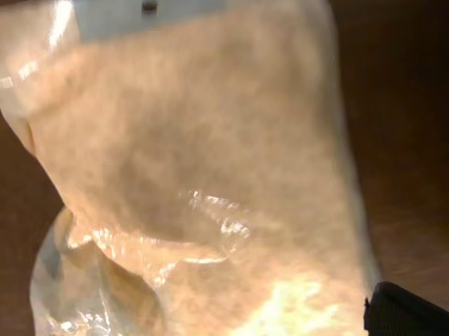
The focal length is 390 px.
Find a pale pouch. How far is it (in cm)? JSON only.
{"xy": [163, 78], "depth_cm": 16.1}
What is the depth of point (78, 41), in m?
0.178
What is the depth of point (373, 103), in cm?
16.5
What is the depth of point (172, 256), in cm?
14.8
